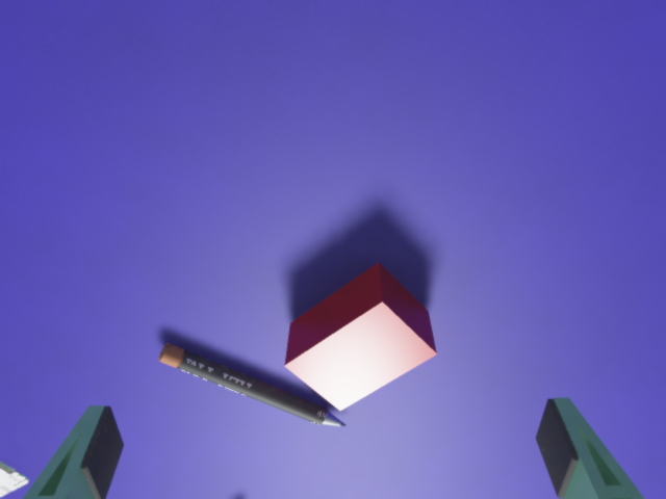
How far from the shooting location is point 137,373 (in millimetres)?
238

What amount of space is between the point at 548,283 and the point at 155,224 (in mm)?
145

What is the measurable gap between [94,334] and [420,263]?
0.439 ft

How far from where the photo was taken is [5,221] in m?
0.198

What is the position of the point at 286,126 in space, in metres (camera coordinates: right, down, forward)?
(-0.015, -0.039, 0.176)

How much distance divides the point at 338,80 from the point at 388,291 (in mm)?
73

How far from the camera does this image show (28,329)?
0.225 m

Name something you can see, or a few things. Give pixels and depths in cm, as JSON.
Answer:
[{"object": "block", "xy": [360, 338], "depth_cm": 19.3}, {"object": "pen", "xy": [247, 386], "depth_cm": 23.1}]

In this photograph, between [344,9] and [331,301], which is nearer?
[344,9]

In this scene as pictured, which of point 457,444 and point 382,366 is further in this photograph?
point 457,444

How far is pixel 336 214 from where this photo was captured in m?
0.194

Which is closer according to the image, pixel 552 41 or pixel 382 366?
pixel 552 41

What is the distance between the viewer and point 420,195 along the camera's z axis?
189 millimetres

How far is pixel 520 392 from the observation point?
0.239m

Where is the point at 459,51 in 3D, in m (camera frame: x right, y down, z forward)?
(0.037, -0.058, 0.163)

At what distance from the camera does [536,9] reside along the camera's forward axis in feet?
0.513

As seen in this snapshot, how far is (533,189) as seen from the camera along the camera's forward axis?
187mm

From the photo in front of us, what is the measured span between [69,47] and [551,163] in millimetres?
153
